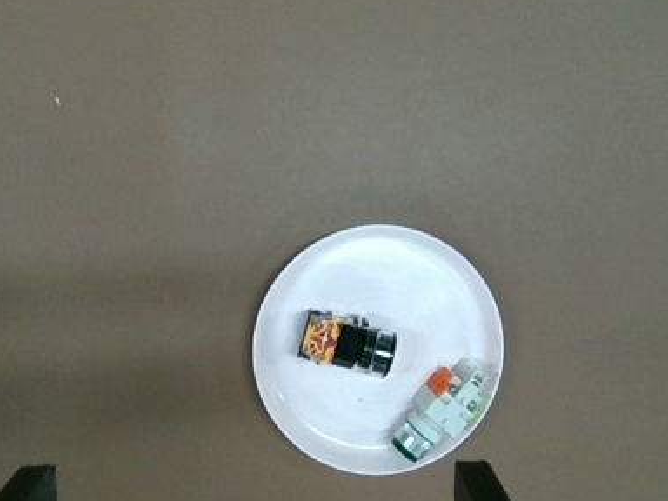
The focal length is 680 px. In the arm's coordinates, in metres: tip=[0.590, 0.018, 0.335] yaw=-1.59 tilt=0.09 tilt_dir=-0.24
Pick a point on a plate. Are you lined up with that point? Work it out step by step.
Plate: pixel (394, 275)
Going straight down, the gripper lands at: (271, 300)
Offset right in the picture ≈ 0.091 m
Offset up in the picture ≈ 0.017 m
Picture right, in the arm's axes = (cos(yaw), sin(yaw)) = (cos(-1.59), sin(-1.59)) = (-0.019, -1.000)
Picture up, in the arm's axes = (-sin(yaw), cos(yaw)) = (1.000, -0.019)
Move = offset right × picture right + offset up × picture up = 0.091 × (-0.019, -1.000) + 0.017 × (1.000, -0.019) = (0.015, -0.091) m
New position = tip + move = (0.590, 0.018) + (0.015, -0.091) = (0.605, -0.073) m
Length of the move = √(0.015² + (-0.091)²) = 0.092 m
Lined up (within 0.02 m)? 0.092 ≥ 0.02, so no
